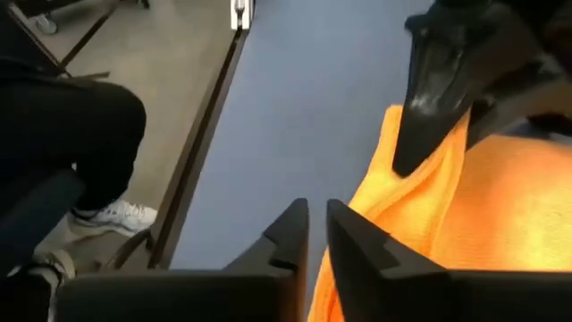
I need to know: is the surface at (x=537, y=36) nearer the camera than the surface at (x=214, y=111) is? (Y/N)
Y
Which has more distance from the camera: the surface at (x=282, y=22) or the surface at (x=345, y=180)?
surface at (x=282, y=22)
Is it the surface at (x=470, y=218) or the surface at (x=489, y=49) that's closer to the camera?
surface at (x=489, y=49)
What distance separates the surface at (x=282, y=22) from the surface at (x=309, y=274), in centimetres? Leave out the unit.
26.3
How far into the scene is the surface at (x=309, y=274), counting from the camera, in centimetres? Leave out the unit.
15.1
